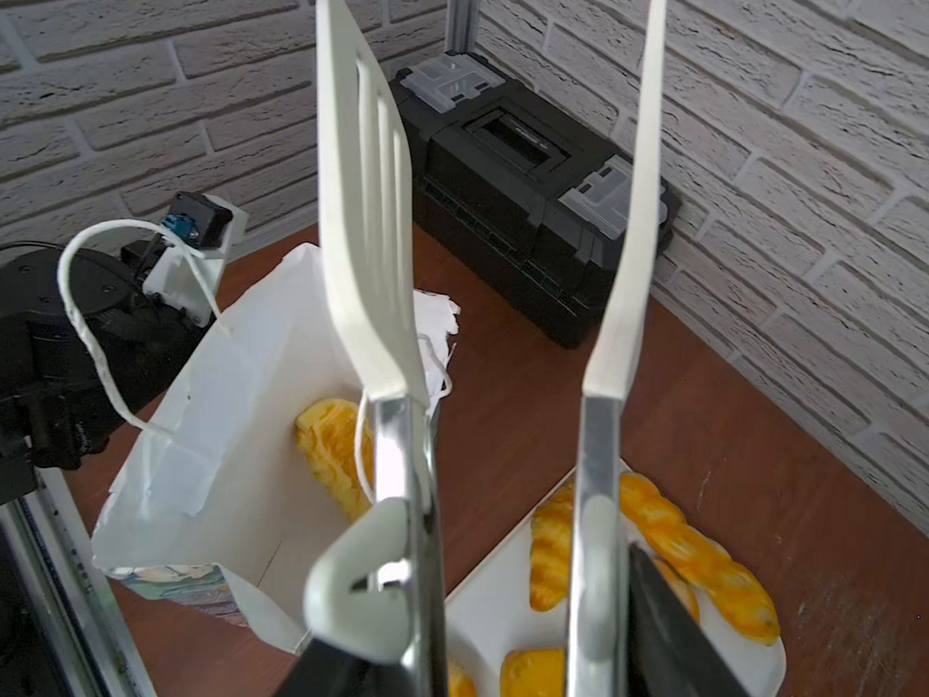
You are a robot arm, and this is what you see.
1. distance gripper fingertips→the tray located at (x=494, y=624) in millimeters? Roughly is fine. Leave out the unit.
418
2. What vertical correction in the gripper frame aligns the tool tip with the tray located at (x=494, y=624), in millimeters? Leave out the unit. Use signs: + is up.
-360
